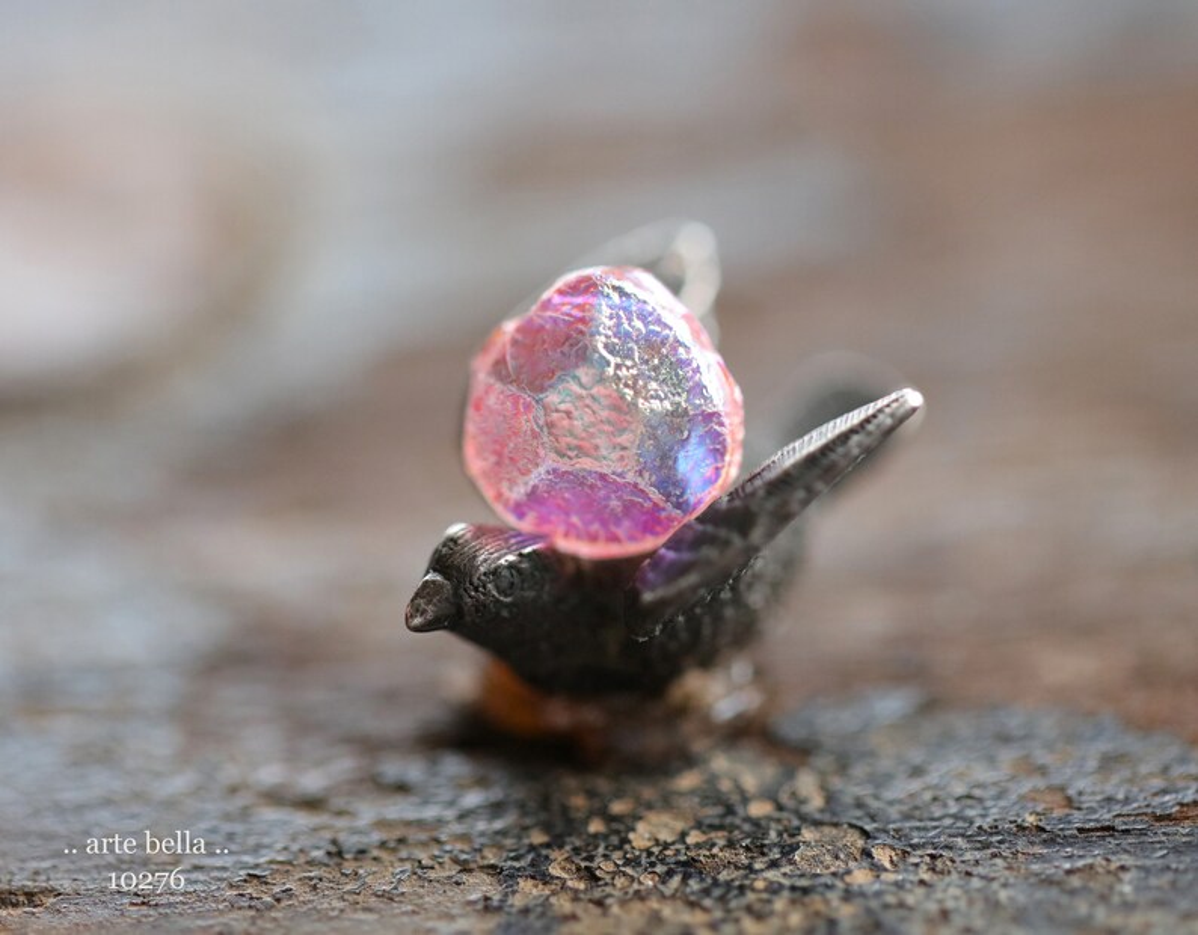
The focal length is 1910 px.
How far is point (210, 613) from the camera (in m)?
0.086
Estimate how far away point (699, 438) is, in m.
0.064
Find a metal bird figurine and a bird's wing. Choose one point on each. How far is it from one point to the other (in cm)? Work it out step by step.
Metal bird figurine: pixel (682, 572), depth ≈ 6.2 cm
Bird's wing: pixel (758, 513), depth ≈ 6.1 cm
Gap in the image plane ≈ 0.3 cm
Depth gap = 6.2 - 6.1 = 0.1 cm
Total distance = √(gap in the image plane² + depth gap²) = √(0.3² + 0.1²) = 0.3 cm
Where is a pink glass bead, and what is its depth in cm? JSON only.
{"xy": [602, 415], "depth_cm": 6.4}
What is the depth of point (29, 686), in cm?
7.9
